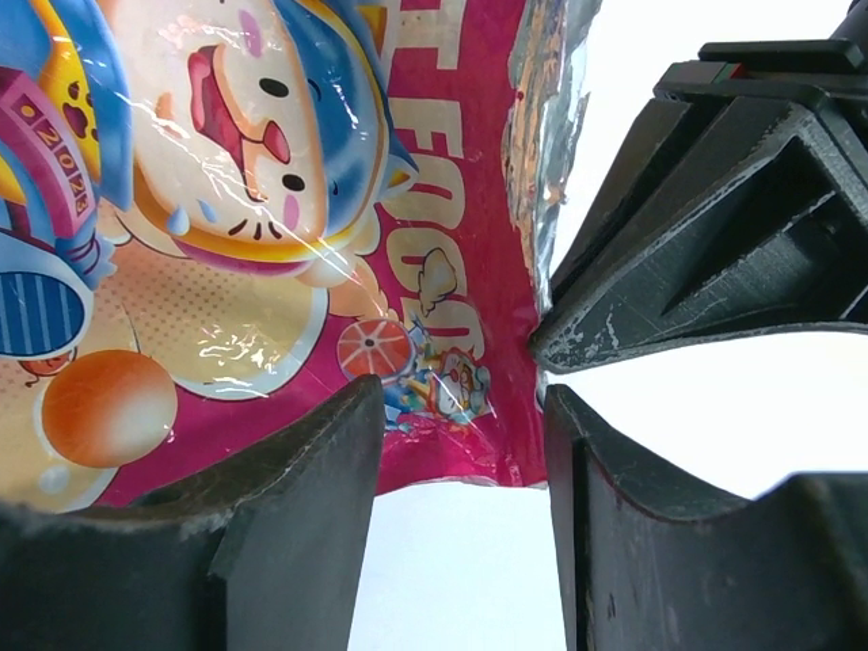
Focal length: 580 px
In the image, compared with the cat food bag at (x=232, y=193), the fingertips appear lower.
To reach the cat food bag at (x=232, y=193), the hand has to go left.
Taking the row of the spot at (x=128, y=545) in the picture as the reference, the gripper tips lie above it.
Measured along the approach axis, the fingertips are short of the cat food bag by 2.7 centimetres.
